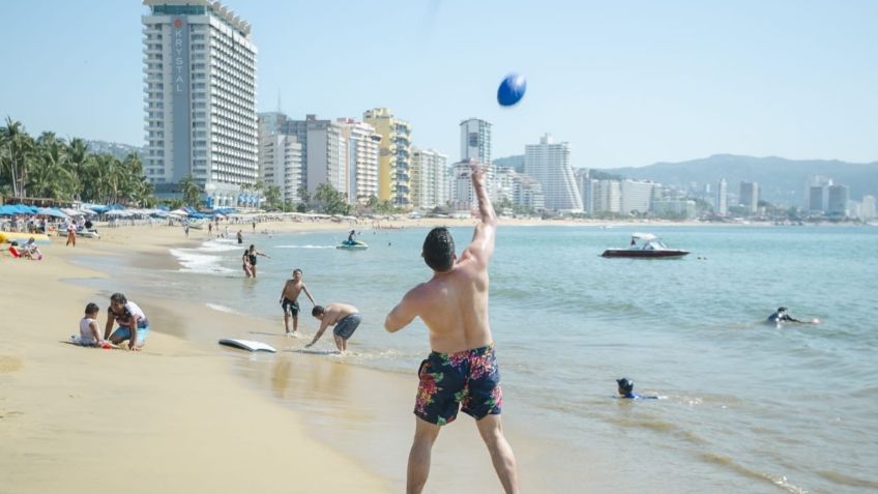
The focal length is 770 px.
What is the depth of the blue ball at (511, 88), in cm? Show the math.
Edge pixels: (512, 73), (512, 106)
Physical size ≈ 21.8 cm
Size in the image = 106 − 73 = 33 px
Distance = focal length × physical size / size in the image = 770 × 21.8 / 33 = 508.7 cm
